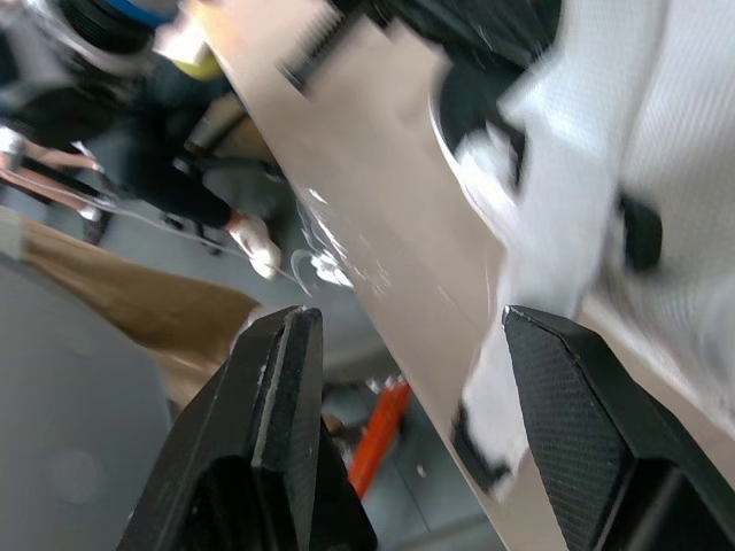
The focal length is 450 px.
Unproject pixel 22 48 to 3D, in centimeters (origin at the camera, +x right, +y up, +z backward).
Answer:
(-19.7, 13.3, -24.9)

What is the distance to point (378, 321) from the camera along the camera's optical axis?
0.686ft

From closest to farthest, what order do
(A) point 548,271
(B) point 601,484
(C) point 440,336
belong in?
(B) point 601,484, (A) point 548,271, (C) point 440,336

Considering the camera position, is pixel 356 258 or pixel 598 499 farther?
pixel 356 258

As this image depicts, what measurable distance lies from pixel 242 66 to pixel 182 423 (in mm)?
320

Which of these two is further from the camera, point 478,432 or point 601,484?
point 478,432

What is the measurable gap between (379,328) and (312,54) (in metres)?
0.120

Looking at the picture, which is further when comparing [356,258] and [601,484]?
[356,258]

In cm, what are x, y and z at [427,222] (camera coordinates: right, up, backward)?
(2.9, 2.8, -21.1)

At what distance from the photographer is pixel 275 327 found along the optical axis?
7.9 cm

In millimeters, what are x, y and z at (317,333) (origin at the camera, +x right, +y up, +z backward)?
(-10, -11, -90)

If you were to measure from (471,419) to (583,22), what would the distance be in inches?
3.62

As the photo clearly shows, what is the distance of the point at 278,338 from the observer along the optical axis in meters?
0.076

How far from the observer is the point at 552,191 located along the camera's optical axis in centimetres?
8.7

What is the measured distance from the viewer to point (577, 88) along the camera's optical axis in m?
0.083

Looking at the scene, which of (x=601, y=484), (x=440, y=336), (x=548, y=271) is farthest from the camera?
(x=440, y=336)

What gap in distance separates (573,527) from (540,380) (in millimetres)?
25

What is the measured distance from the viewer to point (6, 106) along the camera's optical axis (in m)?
0.252

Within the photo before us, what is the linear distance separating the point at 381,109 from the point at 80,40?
0.550ft

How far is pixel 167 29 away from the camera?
0.821 ft

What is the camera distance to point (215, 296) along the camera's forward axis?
2.901ft

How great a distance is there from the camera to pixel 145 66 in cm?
26.3
